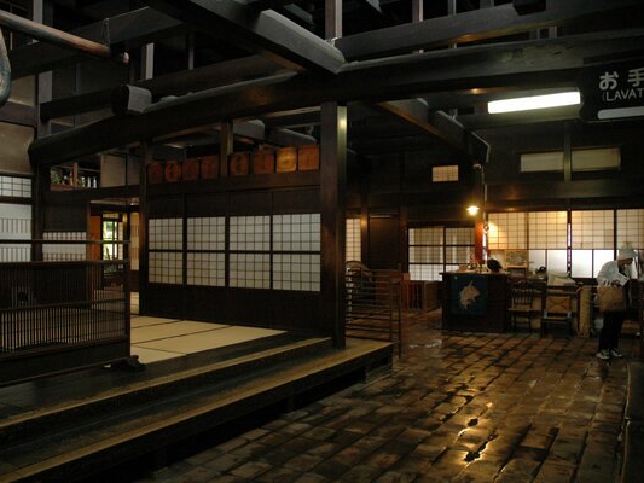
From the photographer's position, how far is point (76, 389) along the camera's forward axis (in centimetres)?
418

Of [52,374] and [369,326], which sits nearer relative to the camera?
[52,374]

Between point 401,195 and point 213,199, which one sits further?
point 401,195

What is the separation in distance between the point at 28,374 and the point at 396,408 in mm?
3312

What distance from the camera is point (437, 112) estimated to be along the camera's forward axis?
909cm

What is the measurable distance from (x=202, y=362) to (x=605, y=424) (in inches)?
151

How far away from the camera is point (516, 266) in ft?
41.3

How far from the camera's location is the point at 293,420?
499cm

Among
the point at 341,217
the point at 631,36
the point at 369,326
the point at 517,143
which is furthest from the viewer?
the point at 517,143

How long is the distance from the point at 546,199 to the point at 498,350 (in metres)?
5.19

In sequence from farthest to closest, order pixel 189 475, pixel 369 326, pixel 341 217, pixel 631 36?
pixel 369 326 > pixel 341 217 > pixel 631 36 > pixel 189 475

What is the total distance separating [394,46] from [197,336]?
437 centimetres

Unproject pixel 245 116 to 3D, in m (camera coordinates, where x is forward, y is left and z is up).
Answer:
(7.48, 1.08, 1.77)

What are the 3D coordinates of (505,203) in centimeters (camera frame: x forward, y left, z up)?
(1252, -437, 91)

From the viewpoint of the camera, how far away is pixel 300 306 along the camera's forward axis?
7.39m

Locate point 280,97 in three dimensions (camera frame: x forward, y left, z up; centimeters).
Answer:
(676, 52, 185)

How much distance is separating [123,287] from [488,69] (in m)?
4.34

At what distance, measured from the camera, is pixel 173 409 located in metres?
4.17

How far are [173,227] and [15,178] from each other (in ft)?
12.8

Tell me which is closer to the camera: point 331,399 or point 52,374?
point 52,374

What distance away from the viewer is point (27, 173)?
10.6 m

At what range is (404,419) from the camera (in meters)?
4.98

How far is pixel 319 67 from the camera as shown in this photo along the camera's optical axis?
5.97 metres
